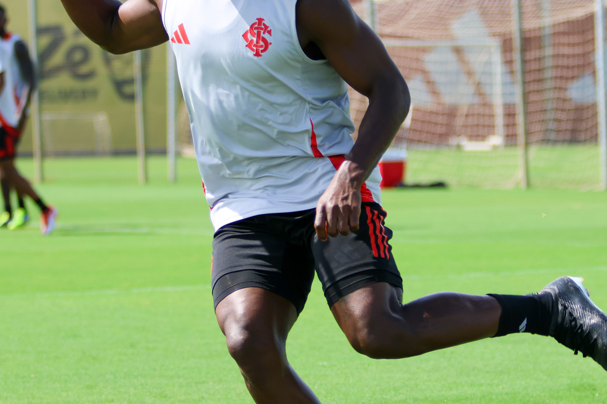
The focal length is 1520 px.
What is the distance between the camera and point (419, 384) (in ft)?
21.5

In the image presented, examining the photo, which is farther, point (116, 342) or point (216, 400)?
point (116, 342)

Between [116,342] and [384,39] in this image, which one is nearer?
[116,342]

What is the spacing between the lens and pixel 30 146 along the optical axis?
35.8 meters

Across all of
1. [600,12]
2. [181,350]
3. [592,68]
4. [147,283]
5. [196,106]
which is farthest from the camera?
[592,68]

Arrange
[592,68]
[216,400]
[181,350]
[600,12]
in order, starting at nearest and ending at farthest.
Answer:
[216,400], [181,350], [600,12], [592,68]

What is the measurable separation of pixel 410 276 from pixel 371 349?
6253 millimetres

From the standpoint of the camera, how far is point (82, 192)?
23.2 meters

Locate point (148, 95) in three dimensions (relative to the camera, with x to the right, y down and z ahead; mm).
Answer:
(-3776, -2607, 37194)

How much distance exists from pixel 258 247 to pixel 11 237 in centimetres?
1079

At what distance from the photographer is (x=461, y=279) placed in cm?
1018

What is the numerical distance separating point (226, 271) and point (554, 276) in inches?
243

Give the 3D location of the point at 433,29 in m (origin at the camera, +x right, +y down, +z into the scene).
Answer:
(2.28, -3.03, 26.41)

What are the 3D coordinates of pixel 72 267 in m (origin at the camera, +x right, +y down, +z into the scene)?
(-1.77, 0.50, 11.78)

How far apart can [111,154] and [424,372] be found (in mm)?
29837

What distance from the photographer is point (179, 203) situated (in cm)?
1973

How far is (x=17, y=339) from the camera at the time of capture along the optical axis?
26.3 ft

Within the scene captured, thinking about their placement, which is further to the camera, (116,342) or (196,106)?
(116,342)

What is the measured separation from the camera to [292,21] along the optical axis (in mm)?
4348

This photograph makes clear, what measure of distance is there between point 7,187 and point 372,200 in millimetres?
11810

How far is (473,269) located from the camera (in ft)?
35.3

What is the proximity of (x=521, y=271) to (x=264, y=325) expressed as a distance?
21.3 ft

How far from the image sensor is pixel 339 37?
4318 mm
